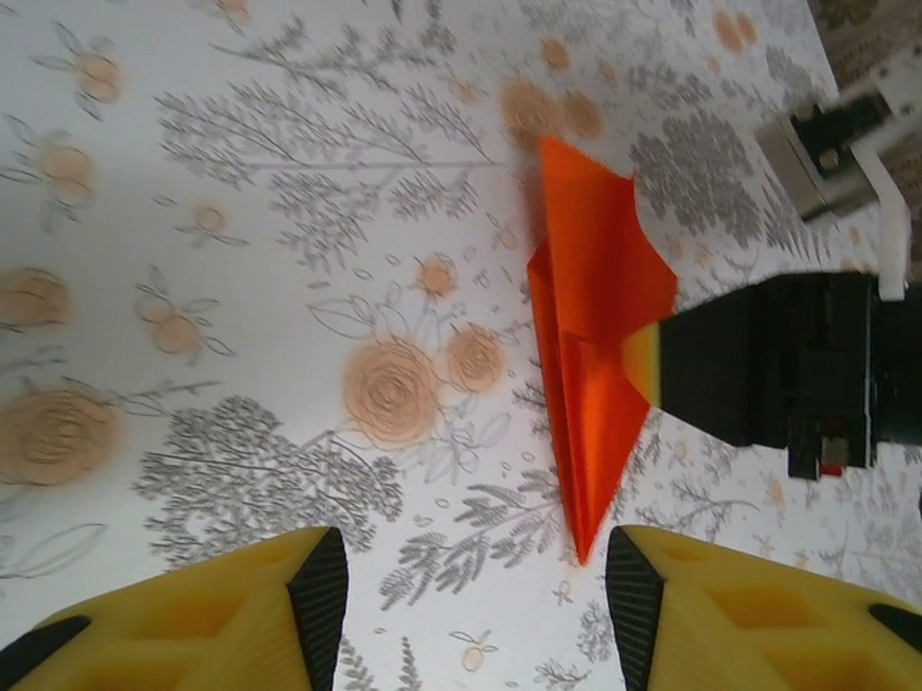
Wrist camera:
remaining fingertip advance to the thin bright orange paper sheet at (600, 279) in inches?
7.8
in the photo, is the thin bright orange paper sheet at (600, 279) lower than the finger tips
no
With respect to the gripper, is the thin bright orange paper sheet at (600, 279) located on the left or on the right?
right
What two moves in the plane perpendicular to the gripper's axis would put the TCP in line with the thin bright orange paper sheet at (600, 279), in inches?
right: 2.5 and down: 0.8
